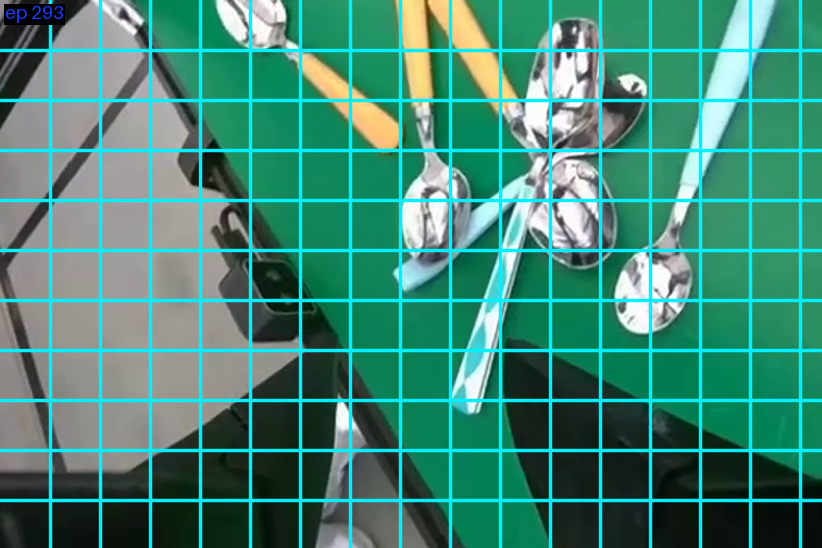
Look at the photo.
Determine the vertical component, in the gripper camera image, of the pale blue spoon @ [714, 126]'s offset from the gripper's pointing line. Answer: up by 1.2 inches
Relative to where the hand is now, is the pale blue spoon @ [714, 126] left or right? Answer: right
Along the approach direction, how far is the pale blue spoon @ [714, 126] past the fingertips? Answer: roughly 5.8 inches
